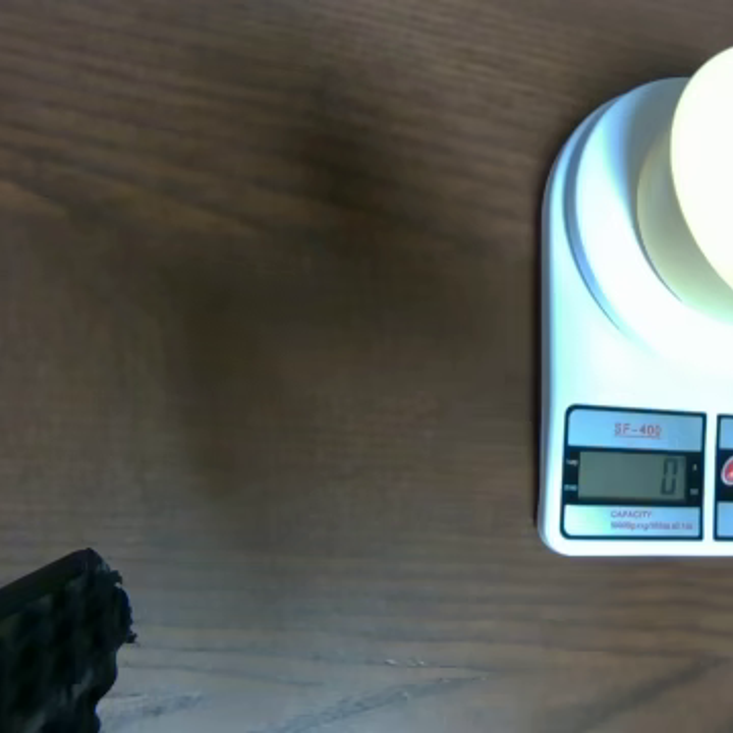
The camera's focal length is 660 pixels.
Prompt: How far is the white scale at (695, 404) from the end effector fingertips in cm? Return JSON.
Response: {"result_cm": 22.6}

